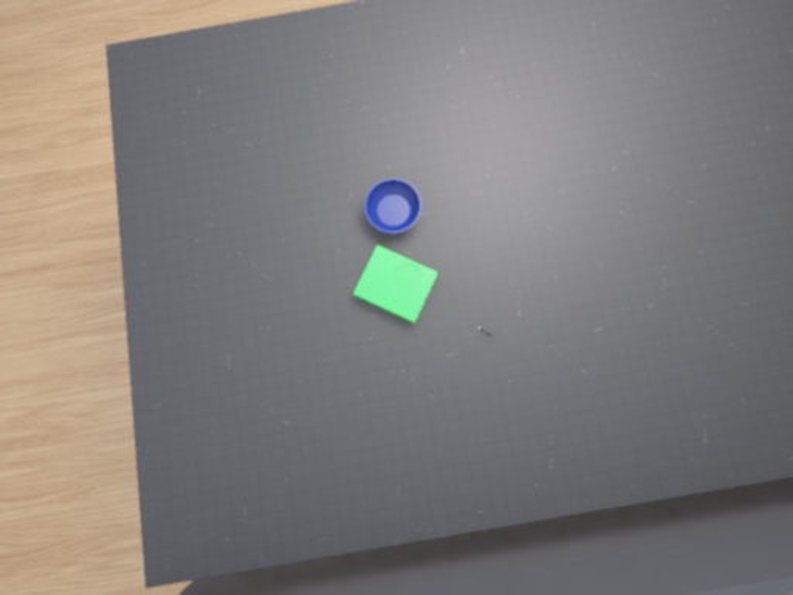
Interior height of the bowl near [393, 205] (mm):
26
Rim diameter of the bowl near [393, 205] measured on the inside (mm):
100
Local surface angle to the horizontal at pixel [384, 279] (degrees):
0
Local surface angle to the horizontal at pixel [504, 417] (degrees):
0
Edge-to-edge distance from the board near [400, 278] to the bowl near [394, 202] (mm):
28
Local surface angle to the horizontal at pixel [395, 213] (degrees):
0
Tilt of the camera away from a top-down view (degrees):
10
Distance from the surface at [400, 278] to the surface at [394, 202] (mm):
153
